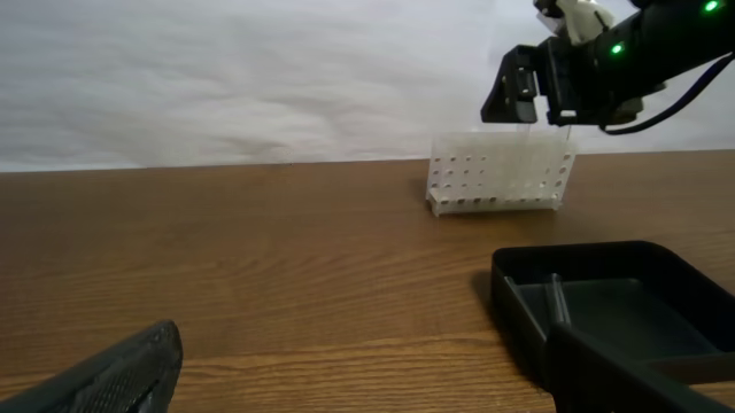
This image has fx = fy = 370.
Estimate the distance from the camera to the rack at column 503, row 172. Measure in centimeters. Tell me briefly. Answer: The depth is 47.7 cm.
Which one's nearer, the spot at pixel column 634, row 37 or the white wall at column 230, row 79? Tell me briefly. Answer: Closer: the spot at pixel column 634, row 37
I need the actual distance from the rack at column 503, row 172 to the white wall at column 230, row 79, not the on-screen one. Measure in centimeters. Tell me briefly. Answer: Roughly 41.2 cm.
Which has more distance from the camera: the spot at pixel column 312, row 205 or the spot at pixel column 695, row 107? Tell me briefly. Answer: Probably the spot at pixel column 695, row 107.
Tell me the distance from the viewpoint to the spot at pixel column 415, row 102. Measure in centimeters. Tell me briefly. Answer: Its depth is about 60.5 cm.
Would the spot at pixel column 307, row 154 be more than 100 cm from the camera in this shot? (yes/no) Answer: no
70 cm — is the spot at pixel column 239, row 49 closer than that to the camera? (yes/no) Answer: yes
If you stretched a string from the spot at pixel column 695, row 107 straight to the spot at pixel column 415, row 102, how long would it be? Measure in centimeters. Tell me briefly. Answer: approx 53.1 cm
